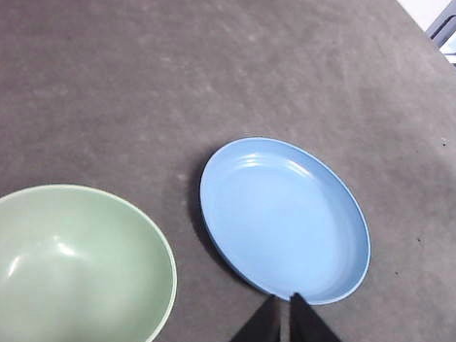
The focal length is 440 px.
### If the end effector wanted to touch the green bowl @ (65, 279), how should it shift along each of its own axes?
168 mm left / 102 mm down / 190 mm forward

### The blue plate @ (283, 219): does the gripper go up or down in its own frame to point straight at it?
down

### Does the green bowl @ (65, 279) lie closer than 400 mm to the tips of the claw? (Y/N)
Y

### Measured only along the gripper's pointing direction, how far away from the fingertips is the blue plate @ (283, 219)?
331 mm

